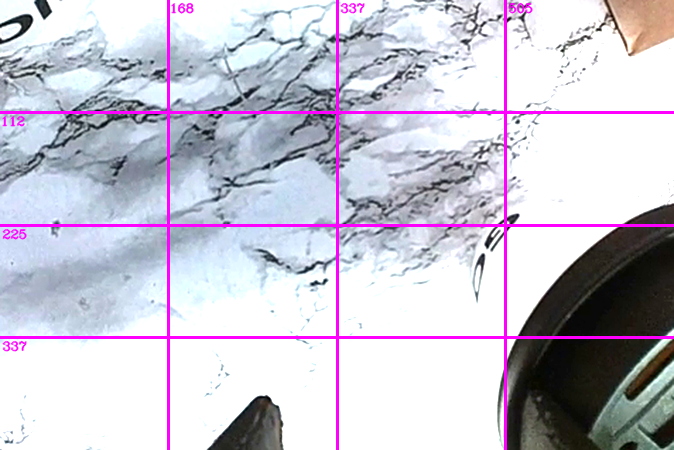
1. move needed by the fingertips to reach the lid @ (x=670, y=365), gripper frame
right: 5 centimeters, up: 2 centimeters, back: 1 centimeter
